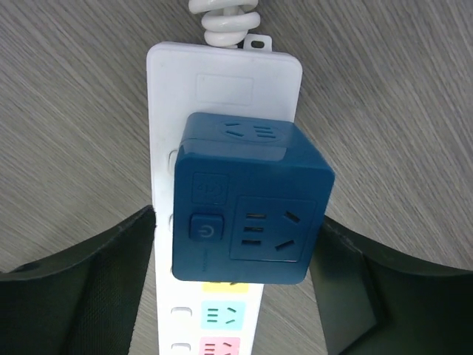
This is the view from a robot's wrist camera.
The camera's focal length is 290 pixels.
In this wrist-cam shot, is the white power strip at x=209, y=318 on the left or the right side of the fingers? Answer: left
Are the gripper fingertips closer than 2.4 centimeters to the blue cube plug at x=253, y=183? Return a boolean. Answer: False
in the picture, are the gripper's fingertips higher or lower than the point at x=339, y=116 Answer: Lower
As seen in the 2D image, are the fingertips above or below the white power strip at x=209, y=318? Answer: Above
